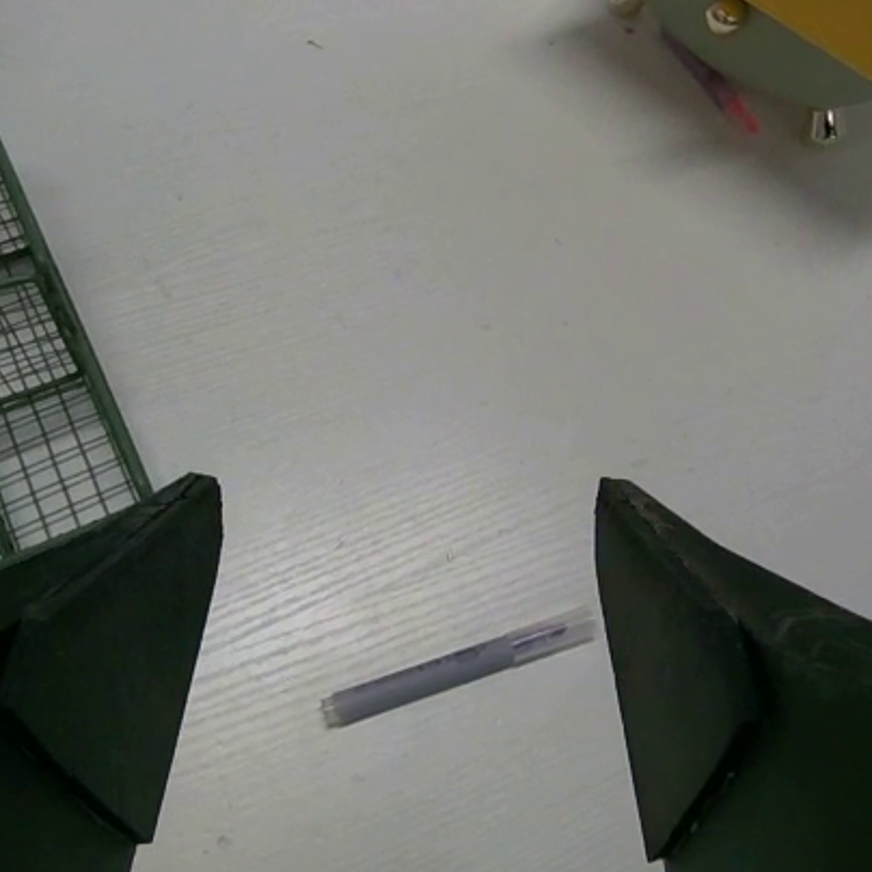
Right or left — which way should the gripper go to back away from the grey pen at (549, 637)?
Left.

Does pushing the gripper 0.09 metres ahead make its fingertips overshoot the grey pen at (549, 637)?
Yes.

